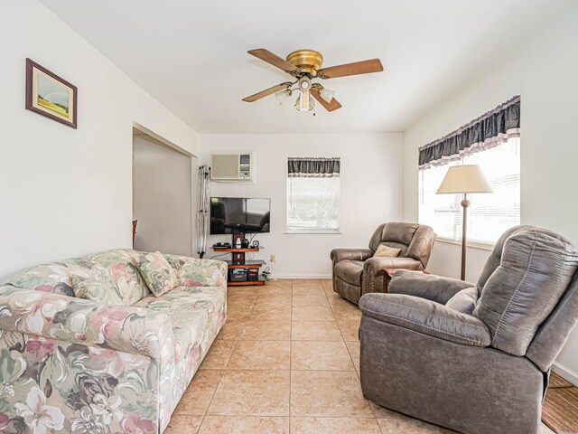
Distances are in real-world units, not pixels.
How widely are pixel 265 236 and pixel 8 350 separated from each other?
149 inches

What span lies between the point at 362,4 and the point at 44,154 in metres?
2.26

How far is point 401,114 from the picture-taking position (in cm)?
405

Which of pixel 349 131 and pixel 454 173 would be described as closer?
pixel 454 173

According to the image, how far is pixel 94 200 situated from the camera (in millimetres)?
2434

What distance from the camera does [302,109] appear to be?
2.46 metres

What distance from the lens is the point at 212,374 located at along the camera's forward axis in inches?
82.7

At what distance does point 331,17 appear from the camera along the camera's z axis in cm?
199

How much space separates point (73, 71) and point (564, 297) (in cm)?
327

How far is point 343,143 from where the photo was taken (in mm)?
5016

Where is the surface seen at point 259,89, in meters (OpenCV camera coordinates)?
(-0.31, -1.37, 3.17)

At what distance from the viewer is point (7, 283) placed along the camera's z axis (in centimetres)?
155

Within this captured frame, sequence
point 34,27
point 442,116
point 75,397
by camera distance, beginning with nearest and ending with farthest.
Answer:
point 75,397 < point 34,27 < point 442,116

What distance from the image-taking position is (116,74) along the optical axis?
2711mm

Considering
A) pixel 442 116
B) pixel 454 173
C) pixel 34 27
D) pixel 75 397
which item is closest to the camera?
pixel 75 397

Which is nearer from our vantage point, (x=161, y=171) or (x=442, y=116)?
(x=442, y=116)

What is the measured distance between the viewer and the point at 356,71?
217 centimetres

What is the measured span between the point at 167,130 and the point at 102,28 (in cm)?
170

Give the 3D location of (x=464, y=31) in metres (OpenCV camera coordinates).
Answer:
(1.27, -1.34, 2.14)

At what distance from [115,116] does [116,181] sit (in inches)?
23.4

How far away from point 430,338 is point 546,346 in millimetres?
470

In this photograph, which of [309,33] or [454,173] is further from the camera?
[454,173]

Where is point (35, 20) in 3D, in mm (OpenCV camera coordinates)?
(-1584, -1228, 1853)
